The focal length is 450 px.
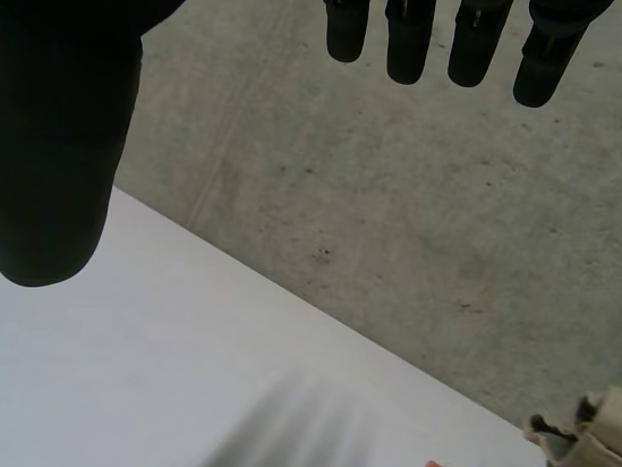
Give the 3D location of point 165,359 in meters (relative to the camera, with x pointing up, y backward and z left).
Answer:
(-0.102, -0.364, 0.117)

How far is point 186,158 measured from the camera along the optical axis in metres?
0.688

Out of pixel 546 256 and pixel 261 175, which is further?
pixel 261 175

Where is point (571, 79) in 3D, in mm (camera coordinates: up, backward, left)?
(186, -529, -316)

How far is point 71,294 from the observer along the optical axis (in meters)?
0.386

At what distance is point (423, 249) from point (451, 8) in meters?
0.313

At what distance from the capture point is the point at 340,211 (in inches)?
24.79

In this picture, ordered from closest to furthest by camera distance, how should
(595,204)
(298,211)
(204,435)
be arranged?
(204,435) → (595,204) → (298,211)

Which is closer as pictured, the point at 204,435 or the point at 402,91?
the point at 204,435

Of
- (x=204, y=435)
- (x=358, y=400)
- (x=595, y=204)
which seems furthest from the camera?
(x=595, y=204)

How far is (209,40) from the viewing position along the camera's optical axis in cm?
65.9

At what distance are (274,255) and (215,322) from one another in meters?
0.218

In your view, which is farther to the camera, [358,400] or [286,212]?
[286,212]

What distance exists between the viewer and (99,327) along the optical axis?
1.184 ft

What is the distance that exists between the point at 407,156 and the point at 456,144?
2.54 inches

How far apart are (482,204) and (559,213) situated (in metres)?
0.093

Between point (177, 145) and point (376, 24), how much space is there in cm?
34.0

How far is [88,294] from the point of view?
398mm

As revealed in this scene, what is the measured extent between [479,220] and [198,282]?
363 millimetres

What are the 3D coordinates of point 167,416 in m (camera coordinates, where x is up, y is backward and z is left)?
(-0.126, -0.308, 0.099)

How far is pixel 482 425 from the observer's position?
530 millimetres

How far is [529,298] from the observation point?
0.566 meters

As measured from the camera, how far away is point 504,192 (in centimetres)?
56.4
